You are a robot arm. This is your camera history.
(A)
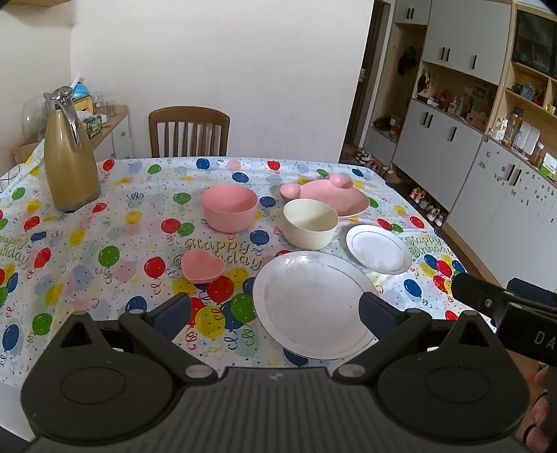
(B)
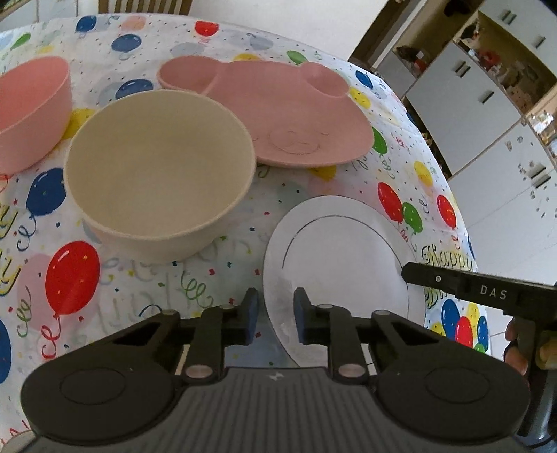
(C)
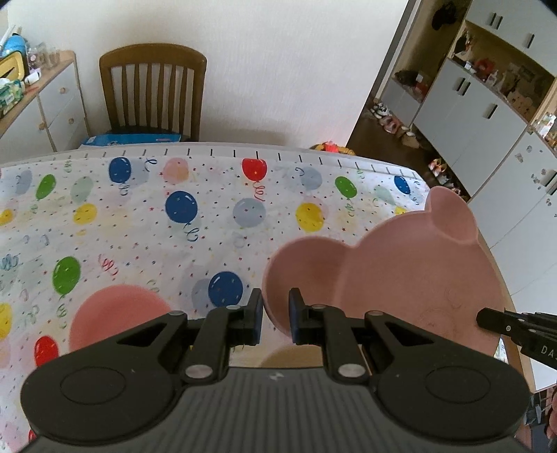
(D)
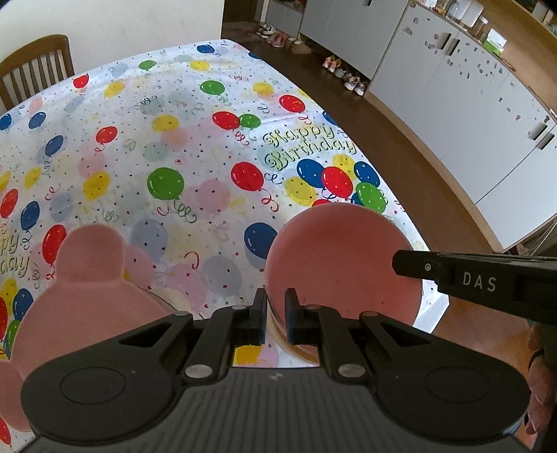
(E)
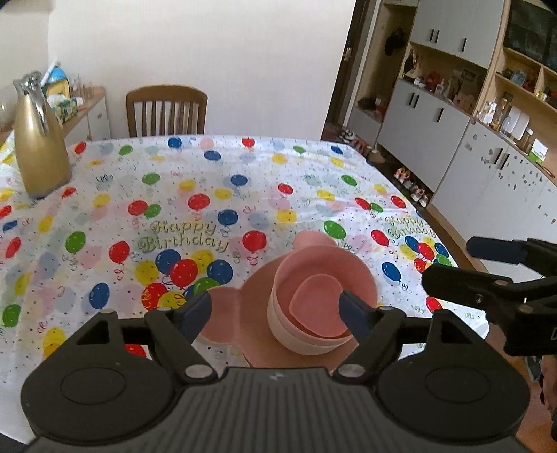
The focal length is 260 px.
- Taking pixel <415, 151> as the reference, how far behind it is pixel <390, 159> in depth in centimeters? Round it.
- 44 cm
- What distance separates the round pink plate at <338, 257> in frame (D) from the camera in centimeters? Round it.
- 19 cm
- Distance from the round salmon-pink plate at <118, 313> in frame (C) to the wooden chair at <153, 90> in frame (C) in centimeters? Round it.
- 96 cm
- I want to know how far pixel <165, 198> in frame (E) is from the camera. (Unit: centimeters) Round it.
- 50 cm
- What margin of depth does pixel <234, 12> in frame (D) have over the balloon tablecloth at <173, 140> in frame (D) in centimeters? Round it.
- 183 cm
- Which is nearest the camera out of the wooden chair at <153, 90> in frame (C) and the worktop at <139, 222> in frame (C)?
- the worktop
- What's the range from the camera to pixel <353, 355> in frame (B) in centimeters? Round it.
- 7 cm
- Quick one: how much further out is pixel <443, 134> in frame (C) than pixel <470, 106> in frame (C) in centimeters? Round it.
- 35 cm
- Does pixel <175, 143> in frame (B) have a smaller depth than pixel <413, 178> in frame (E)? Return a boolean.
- true
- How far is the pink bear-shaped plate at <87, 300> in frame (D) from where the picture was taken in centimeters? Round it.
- 18 cm
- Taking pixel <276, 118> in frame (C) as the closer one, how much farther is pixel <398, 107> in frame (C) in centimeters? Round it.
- 123 cm
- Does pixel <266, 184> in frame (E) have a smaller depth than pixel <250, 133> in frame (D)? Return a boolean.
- false
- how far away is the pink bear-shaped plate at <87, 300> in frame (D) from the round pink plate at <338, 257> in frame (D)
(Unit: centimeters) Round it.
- 22 cm
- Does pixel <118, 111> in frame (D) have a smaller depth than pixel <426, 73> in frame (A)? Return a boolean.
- true
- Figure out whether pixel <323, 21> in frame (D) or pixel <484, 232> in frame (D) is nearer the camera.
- pixel <484, 232> in frame (D)
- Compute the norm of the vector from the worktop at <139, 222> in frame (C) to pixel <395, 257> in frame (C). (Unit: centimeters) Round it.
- 30 cm
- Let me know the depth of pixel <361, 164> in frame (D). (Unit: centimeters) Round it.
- 38 cm
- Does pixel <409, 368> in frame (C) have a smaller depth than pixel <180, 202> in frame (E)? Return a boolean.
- true
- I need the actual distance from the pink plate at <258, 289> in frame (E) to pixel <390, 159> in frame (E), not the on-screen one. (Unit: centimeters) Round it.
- 283 cm
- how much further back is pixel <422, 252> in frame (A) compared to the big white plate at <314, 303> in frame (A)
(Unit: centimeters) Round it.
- 16 cm
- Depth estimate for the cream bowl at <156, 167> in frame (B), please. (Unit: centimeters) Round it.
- 18 cm
